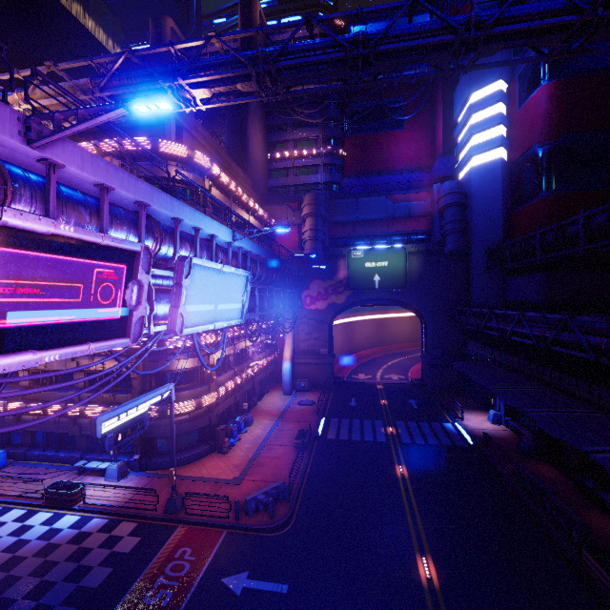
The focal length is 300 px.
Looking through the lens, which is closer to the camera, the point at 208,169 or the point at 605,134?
the point at 208,169

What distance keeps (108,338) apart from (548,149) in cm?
3767

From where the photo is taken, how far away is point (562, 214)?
27719 mm

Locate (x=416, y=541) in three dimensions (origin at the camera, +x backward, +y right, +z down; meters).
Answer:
(-15.00, 5.46, 11.65)

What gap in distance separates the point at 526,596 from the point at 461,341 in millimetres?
29067

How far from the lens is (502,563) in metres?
13.7

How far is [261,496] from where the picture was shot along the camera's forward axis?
1738 cm

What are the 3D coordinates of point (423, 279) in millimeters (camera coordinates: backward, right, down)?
(-38844, 15113, -3217)

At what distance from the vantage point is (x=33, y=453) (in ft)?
76.2

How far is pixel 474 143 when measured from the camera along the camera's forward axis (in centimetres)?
3697

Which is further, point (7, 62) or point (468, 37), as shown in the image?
point (468, 37)

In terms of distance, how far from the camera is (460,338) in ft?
125

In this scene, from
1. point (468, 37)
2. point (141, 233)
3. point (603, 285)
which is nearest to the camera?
point (141, 233)

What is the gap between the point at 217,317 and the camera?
49.6ft

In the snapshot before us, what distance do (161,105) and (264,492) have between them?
18659 mm

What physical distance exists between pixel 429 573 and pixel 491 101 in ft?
145

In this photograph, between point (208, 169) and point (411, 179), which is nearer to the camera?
point (208, 169)

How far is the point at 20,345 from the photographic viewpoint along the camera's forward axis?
20.6 feet

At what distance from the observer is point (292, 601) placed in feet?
39.9

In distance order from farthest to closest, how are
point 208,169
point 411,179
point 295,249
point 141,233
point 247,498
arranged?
point 411,179 > point 295,249 > point 208,169 > point 247,498 > point 141,233

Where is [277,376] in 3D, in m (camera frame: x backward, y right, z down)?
(-44.44, -3.96, 10.35)

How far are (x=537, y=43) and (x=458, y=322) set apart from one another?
25.9 meters

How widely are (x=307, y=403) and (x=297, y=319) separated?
38.3ft
